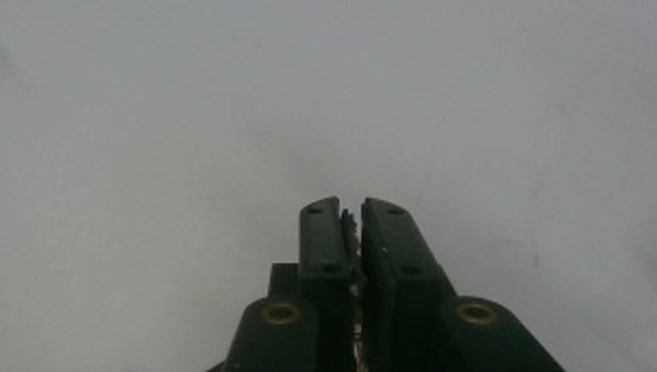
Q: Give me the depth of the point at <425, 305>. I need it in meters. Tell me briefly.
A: It's about 0.073 m away.
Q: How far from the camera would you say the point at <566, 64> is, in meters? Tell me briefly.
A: 0.221 m or so.
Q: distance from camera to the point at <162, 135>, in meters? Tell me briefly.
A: It's 0.196 m away.
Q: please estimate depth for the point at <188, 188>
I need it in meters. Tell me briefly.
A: The camera is 0.183 m from the point at <188, 188>.
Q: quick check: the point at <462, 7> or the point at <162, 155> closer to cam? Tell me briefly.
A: The point at <162, 155> is closer to the camera.
